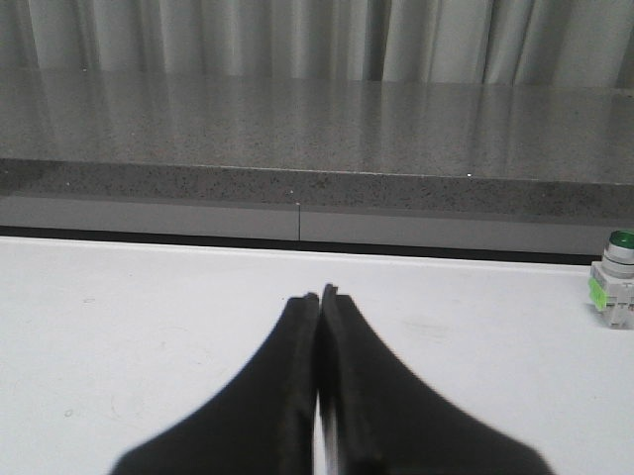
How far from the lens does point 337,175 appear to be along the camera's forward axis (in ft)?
1.655

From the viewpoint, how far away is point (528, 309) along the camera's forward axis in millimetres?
452

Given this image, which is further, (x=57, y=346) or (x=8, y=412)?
(x=57, y=346)

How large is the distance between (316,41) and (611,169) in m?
0.727

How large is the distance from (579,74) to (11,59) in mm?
1296

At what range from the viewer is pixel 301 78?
1.082 metres

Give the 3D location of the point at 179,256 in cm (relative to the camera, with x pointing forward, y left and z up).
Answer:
(53.2, 15.1, -4.5)

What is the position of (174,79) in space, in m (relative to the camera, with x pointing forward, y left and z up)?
(1.037, 0.304, 0.289)

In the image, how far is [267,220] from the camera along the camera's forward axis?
54.5 cm

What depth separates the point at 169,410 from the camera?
13.23 inches

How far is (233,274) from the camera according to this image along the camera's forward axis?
1.640 feet

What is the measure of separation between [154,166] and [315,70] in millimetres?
678

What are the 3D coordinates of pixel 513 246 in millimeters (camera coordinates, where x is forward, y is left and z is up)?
(535, -214, -34)

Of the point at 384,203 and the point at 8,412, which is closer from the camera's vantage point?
the point at 8,412

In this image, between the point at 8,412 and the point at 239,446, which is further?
the point at 8,412

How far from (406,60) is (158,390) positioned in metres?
0.918

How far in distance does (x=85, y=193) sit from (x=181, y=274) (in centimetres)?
14.9

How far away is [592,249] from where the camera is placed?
525 mm

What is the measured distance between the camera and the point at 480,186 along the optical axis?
1.626 ft

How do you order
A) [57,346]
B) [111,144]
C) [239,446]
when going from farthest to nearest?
[111,144] > [57,346] > [239,446]

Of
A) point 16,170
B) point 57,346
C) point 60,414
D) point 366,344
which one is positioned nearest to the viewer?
point 366,344

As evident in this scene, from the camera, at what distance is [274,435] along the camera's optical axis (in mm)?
64

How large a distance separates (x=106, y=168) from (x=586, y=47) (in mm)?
1037
